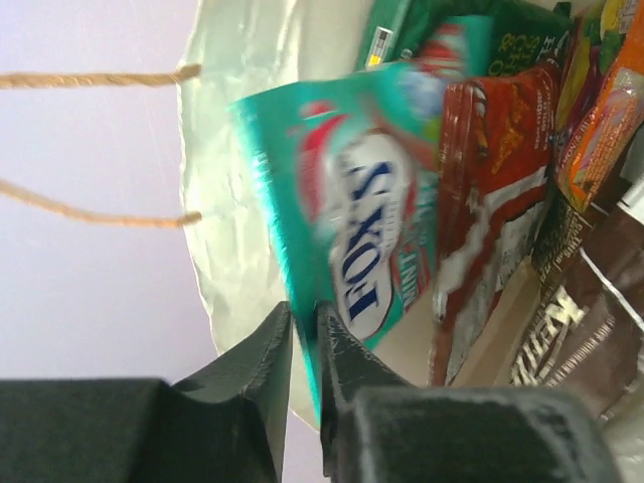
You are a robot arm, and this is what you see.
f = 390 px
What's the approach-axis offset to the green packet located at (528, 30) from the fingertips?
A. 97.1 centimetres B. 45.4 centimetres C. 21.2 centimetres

C

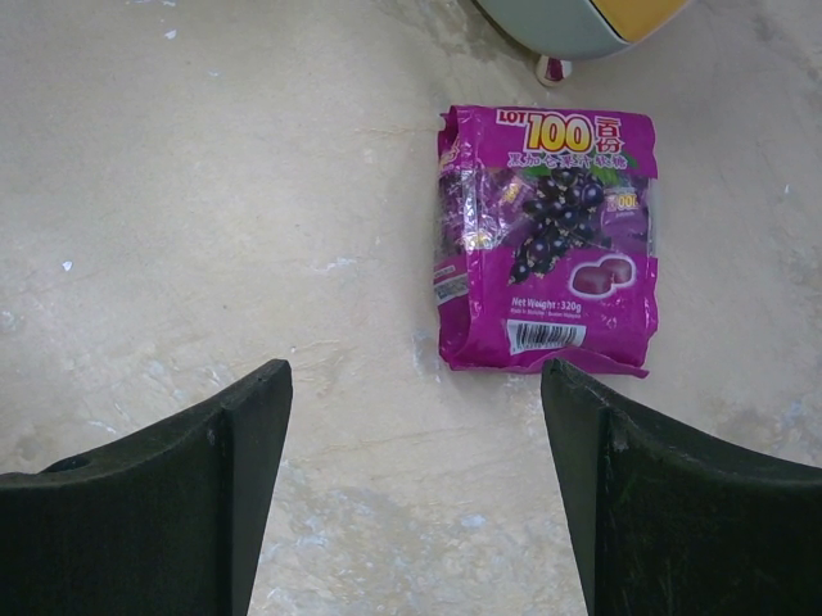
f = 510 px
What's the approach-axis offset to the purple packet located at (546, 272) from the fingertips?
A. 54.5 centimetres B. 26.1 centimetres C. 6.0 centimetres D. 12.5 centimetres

D

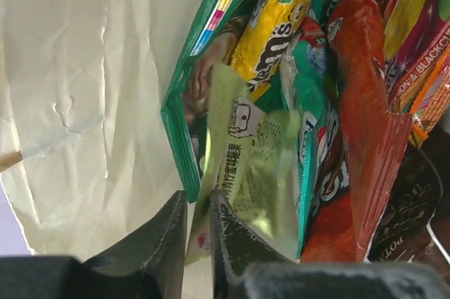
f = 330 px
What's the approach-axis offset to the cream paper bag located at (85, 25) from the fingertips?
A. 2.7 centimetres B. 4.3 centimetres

A

